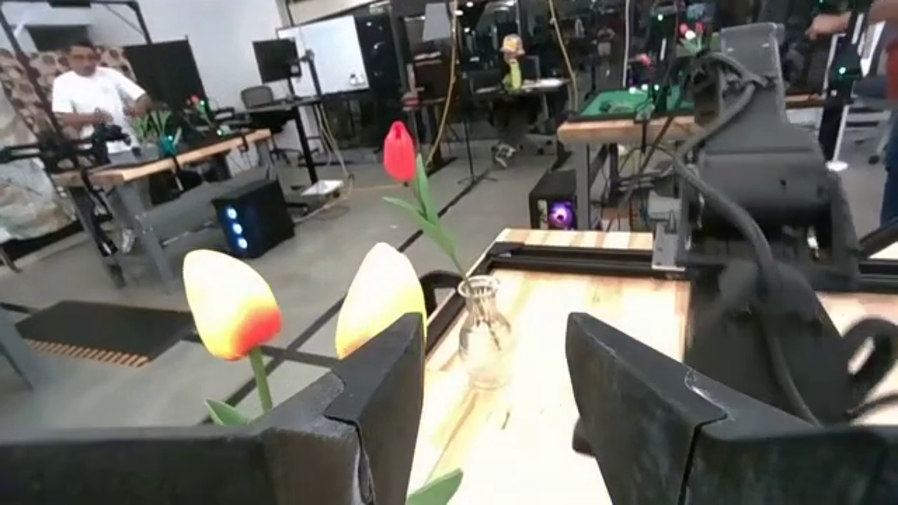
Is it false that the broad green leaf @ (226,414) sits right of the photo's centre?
yes
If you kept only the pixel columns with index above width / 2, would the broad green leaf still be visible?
no
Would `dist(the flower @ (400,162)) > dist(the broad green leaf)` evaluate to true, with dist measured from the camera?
yes
